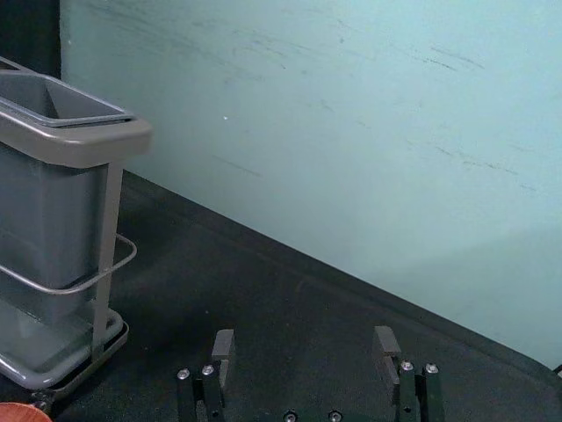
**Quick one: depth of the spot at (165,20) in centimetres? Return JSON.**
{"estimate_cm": 68.3}

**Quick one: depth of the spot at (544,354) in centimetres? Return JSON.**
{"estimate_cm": 68.9}

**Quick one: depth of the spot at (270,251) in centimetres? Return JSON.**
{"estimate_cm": 40.8}

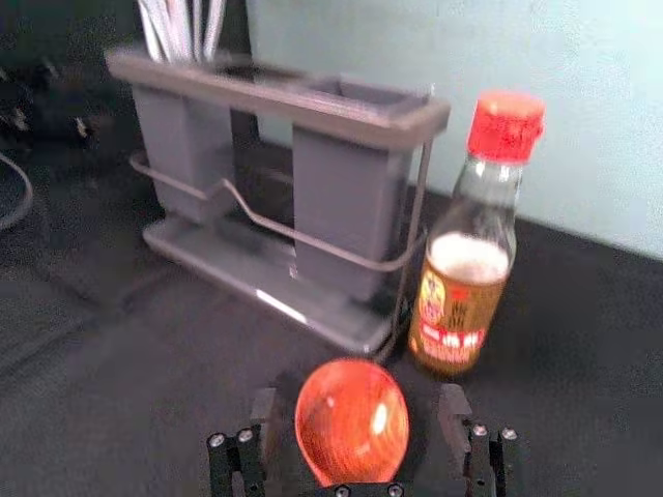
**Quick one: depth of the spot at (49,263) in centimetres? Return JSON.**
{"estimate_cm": 34.5}

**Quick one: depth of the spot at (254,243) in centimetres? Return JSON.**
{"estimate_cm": 36.3}

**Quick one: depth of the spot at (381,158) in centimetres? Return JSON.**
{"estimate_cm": 20.3}

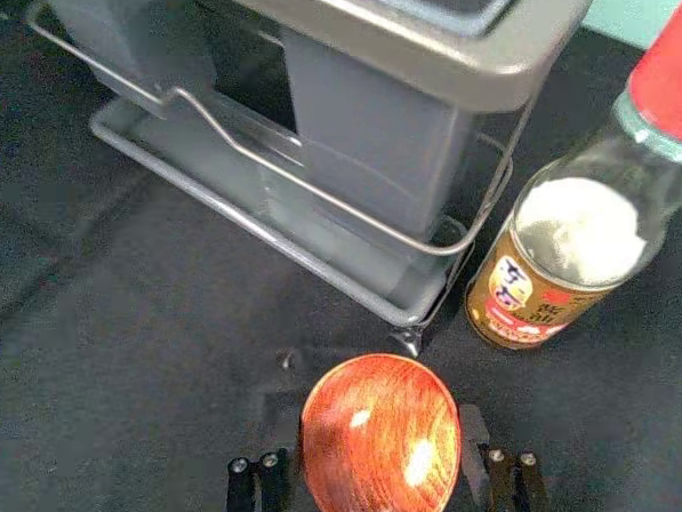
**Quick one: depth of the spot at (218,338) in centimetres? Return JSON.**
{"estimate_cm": 23.4}

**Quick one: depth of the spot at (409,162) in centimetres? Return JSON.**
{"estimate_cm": 14.3}

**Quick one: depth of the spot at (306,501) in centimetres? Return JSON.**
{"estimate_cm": 20.5}

